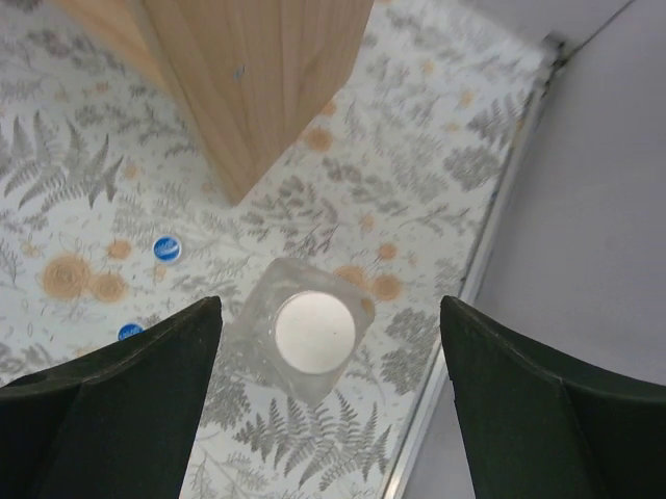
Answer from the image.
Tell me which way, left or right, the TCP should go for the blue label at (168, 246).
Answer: Left.
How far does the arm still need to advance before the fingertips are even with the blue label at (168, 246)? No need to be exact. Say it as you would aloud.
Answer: Eighteen centimetres.
